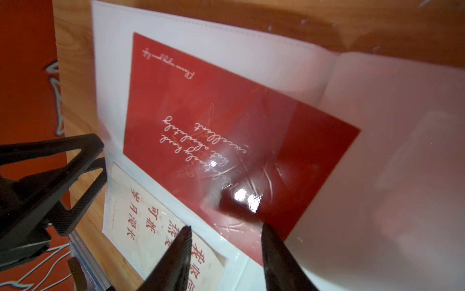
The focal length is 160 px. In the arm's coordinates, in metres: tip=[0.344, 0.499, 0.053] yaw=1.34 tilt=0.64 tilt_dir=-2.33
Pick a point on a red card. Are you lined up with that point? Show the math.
Red card: at (243, 150)
Where the gripper would land if lowered straight down: (243, 218)
Gap right in the image ≈ 0.001 m
Gap up in the image ≈ 0.044 m
Image right, in the arm's axes = (cos(yaw), sin(yaw)) = (cos(1.34), sin(1.34)) = (0.229, 0.973)
Image up, in the arm's axes = (-sin(yaw), cos(yaw)) = (-0.973, 0.229)
Move = gap right * image right + gap up * image up = 0.001 * (0.229, 0.973) + 0.044 * (-0.973, 0.229) = (-0.043, 0.011) m
Target = tip + move = (0.344, 0.499) + (-0.043, 0.011) = (0.301, 0.510) m
Length of the move = sqrt((-0.043)^2 + 0.011^2) = 0.044 m
Lined up (within 0.02 m)? 0.044 >= 0.02, so no
